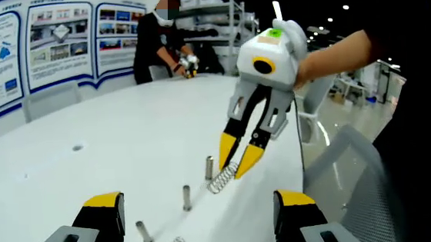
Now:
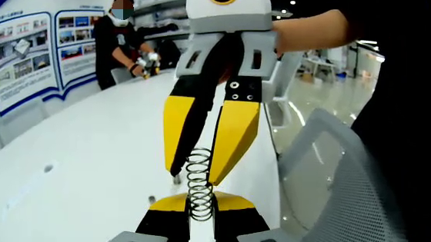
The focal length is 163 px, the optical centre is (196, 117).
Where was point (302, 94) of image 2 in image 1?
[331, 114]
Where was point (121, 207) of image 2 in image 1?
[150, 194]
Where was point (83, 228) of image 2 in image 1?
hidden
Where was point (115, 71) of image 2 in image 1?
[152, 67]
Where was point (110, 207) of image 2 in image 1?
[139, 192]
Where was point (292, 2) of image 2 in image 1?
[330, 19]
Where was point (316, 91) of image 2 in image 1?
[345, 113]
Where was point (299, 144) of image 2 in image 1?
[325, 158]
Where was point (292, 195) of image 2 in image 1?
hidden
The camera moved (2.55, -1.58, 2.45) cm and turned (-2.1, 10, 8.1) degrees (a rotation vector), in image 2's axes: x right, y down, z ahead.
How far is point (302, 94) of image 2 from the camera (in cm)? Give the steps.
Same point in image 1: (331, 114)
Lens distortion: too large to triangulate
Estimated depth ≈ 275.2 cm
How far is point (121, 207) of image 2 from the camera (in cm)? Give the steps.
Same point in image 1: (150, 194)
Lens distortion: too large to triangulate
Estimated depth ≈ 25.5 cm
